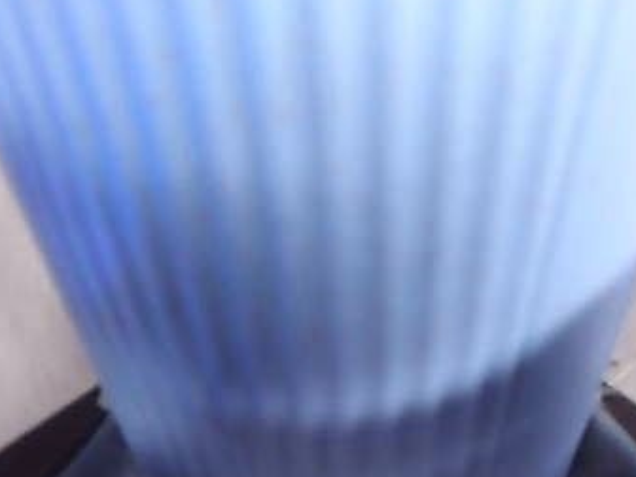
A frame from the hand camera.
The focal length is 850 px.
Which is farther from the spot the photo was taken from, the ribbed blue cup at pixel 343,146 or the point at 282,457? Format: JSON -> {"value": "point at 282,457"}
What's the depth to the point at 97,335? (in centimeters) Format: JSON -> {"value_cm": 8.2}
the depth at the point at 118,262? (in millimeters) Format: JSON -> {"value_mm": 69}
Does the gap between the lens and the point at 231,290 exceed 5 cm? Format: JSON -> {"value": true}
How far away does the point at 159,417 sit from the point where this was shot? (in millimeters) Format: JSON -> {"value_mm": 86}
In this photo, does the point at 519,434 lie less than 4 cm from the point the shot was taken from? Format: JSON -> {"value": false}
